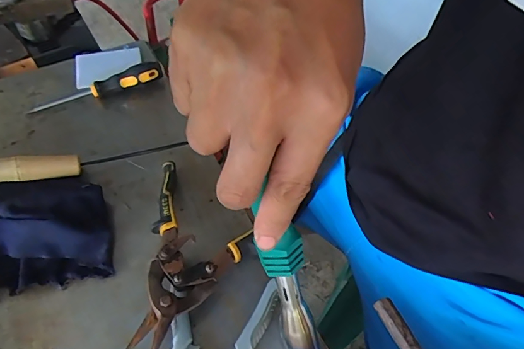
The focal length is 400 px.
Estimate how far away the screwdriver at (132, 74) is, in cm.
59.3
